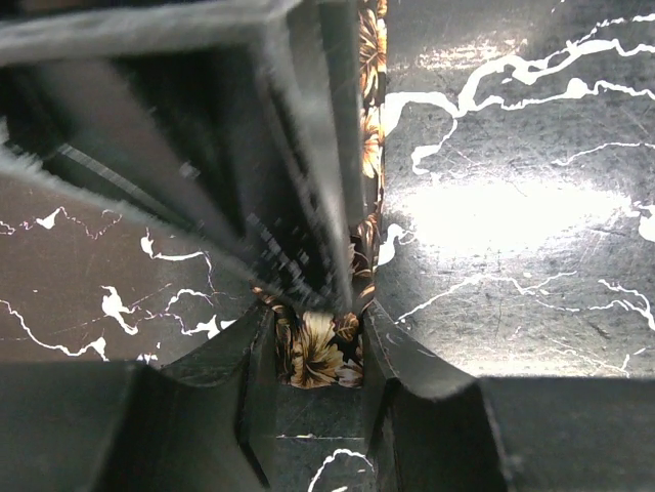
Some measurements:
How far is the point at 303,276 from where the picture was taken?
A: 0.096 m
B: 0.192 m
C: 0.068 m
D: 0.136 m
A
I want to know how far the point at 362,217 is from the point at 24,144.
A: 0.274 m
B: 0.090 m
C: 0.157 m
B
How far does the point at 320,400 lie from the point of view of this shot?
A: 0.053 m
B: 0.091 m
C: 0.156 m
D: 0.268 m
C
What's the distance to the point at 397,108 from the camera position?
A: 0.151 m
B: 0.319 m
A
What distance is the point at 139,232 from the camera at?
A: 0.165 m
B: 0.085 m
C: 0.044 m
D: 0.022 m
A
Pick the nearer of the point at 24,144 and the point at 362,217.
A: the point at 362,217
B: the point at 24,144
B
